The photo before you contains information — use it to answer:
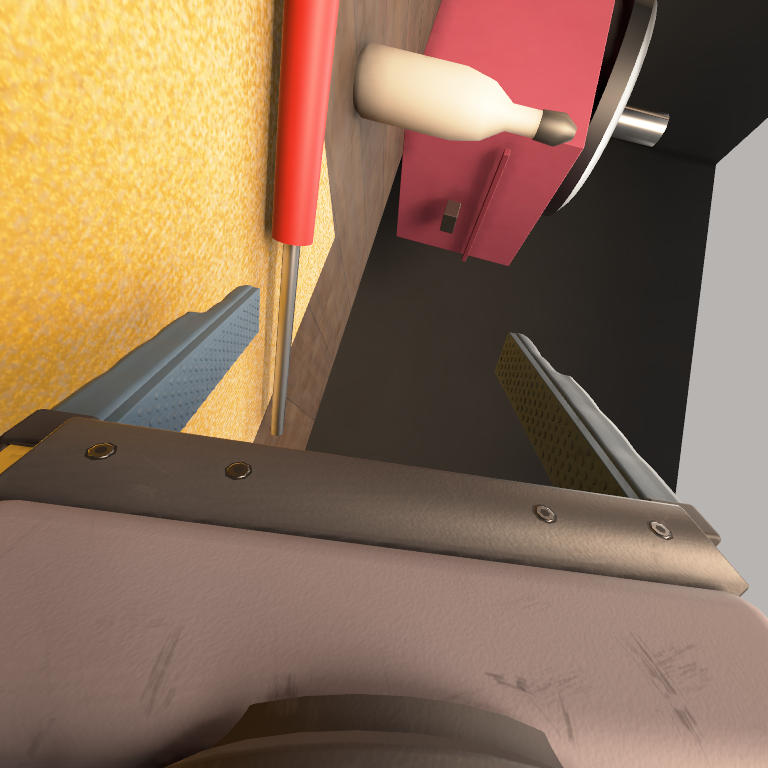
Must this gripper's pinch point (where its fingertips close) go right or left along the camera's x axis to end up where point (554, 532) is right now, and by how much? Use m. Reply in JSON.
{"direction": "right", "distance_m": 0.032}

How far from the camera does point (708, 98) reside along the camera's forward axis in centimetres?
214.8

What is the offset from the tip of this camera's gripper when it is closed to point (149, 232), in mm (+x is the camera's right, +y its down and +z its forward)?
(-132, -58, 15)

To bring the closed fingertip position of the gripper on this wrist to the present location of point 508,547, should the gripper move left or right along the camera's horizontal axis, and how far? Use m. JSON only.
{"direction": "right", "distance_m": 0.022}

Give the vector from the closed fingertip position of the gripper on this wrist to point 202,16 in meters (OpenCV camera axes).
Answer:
(-0.099, -0.174, 0.009)

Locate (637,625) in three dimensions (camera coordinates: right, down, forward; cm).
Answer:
(3.7, 3.6, 5.8)

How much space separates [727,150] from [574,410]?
3345 mm

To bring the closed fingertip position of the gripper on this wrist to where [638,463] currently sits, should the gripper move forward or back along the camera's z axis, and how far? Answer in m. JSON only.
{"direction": "back", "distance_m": 0.090}

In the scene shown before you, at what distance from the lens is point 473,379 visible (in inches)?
85.07

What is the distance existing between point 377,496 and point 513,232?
1323 mm

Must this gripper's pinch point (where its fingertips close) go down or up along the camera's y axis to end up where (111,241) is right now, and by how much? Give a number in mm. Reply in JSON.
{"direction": "up", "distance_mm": 44}

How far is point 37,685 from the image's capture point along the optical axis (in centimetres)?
4.0

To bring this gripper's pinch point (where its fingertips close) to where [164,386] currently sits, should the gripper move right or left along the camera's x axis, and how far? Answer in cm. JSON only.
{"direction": "left", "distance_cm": 6.3}

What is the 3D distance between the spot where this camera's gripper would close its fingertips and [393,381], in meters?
1.946

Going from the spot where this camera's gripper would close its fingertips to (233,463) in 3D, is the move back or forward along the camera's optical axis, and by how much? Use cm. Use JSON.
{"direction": "back", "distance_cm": 13.4}

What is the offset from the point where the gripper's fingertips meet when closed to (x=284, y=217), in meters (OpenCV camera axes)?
(-0.086, -0.116, 0.132)

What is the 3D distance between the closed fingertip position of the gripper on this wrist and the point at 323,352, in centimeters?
59.7

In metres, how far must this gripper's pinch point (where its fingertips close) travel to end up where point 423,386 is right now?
1.954

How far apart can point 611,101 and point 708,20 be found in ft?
4.945

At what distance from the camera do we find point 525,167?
0.985 metres
